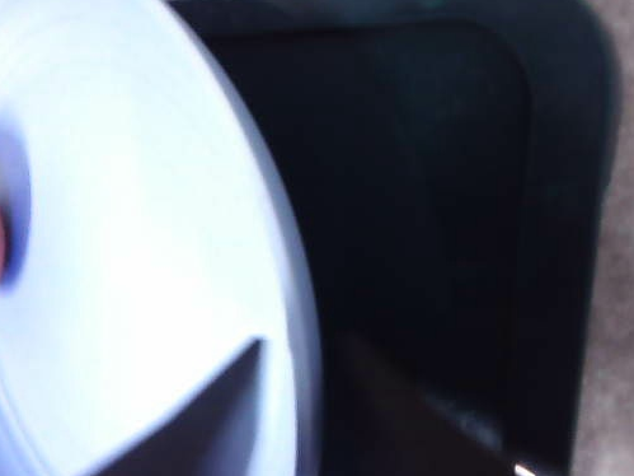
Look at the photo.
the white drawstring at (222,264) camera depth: white drawstring not found
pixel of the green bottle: not found
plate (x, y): (142,231)
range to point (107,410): 0.18 meters
